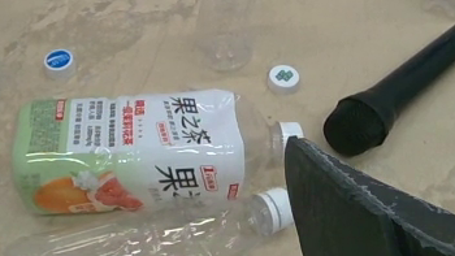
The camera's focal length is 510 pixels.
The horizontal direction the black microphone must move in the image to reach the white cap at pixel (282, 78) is left.
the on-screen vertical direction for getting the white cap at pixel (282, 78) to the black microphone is down
